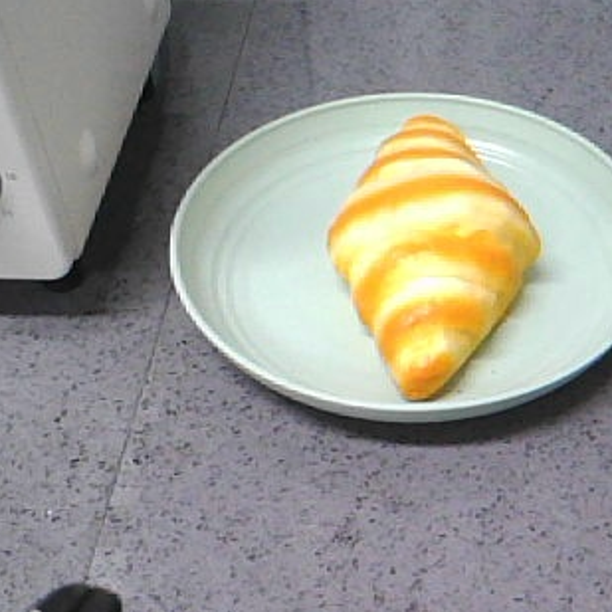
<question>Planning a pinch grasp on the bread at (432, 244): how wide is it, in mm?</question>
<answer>80 mm wide.</answer>
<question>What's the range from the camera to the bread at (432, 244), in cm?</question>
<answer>That's 36.6 cm.</answer>
